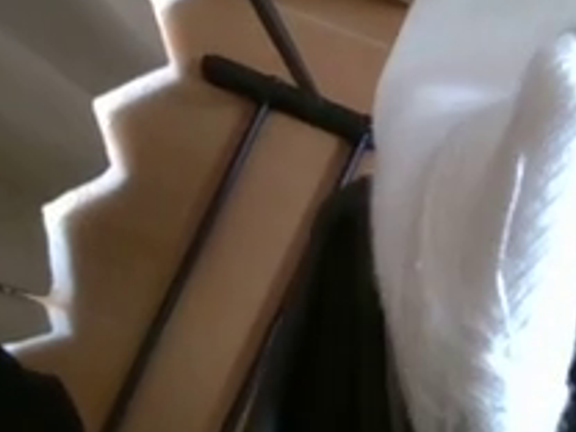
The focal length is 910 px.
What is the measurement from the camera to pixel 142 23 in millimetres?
1390

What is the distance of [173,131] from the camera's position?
1.434m

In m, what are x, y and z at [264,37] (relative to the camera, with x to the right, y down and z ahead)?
(-0.035, -0.280, 1.439)

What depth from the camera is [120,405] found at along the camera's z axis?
1328 mm

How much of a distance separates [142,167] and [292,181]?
243 millimetres

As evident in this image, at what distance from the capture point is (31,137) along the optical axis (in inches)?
49.91

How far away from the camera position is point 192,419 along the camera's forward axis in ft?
4.286

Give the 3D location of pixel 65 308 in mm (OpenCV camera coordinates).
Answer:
(-338, 143, 1403)

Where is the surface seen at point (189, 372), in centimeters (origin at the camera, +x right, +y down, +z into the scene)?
(-14.1, 22.9, 132.4)

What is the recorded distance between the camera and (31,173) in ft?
4.301

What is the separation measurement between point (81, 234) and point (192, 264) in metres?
0.195

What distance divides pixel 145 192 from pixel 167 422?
0.354 meters

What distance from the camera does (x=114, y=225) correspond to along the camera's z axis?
1416mm

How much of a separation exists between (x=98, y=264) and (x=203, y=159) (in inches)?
8.97

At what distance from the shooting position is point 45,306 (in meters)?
1.393

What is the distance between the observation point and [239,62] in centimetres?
143.8
